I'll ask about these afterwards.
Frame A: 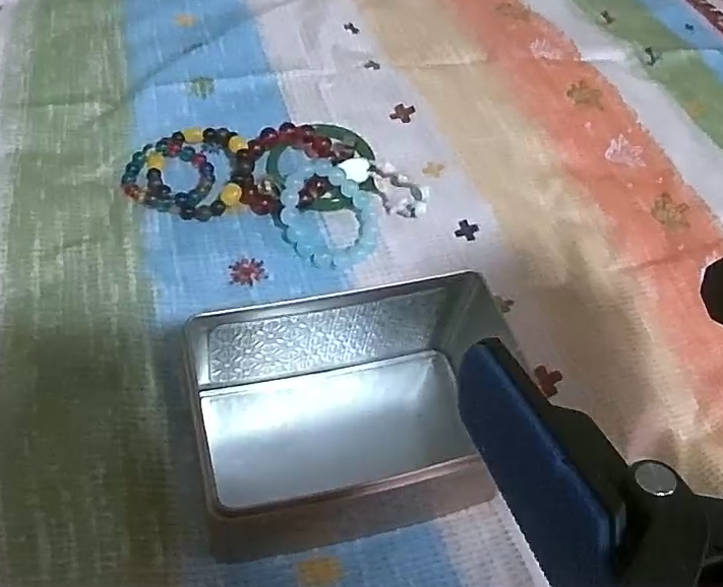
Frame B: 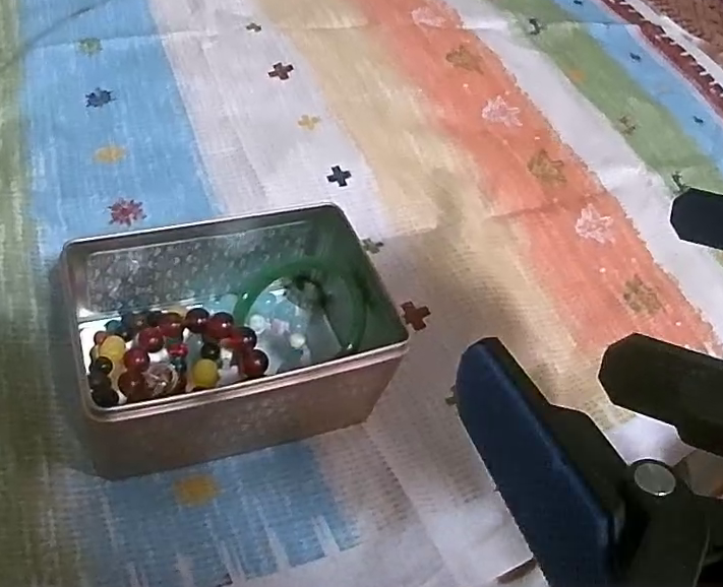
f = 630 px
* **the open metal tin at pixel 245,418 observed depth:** 10 in.
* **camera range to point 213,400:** 9 in.
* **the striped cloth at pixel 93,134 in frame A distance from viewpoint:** 16 in.
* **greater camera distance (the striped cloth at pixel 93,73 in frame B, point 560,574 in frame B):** The striped cloth at pixel 93,73 in frame B.
